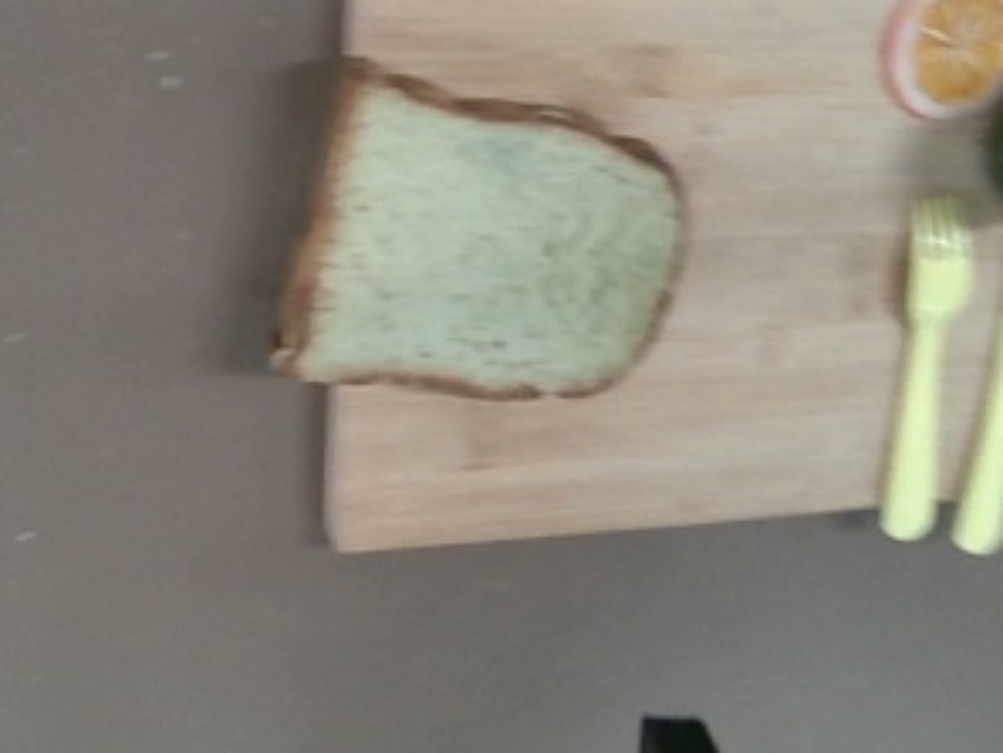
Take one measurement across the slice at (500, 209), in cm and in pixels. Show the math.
Actual span: about 10.8 cm
Edge pixels: (456, 392), (525, 106)
Span in pixels = sqrt((525 - 456)^2 + (392 - 106)^2) = 294 px
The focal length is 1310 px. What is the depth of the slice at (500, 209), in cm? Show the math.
Distance = focal length * actual span / span in pixels = 1310 * 10.8 / 294 = 48.1 cm
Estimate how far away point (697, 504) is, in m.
0.551
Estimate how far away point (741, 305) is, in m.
0.520
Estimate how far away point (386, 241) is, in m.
0.456
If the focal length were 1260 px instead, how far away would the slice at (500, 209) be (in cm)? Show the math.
Distance = focal length * actual span / span in pixels = 1260 * 10.8 / 294 = 46.3 cm
